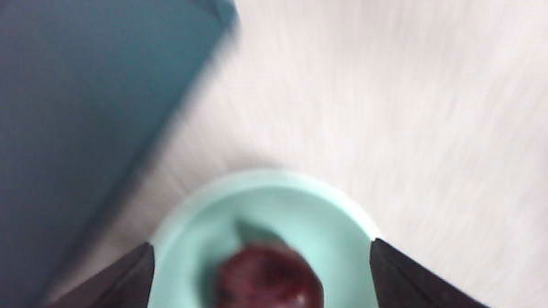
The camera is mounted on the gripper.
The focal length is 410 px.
Query: Check whether the plum sits less than 1 in away from the jaw tips.
Result: No.
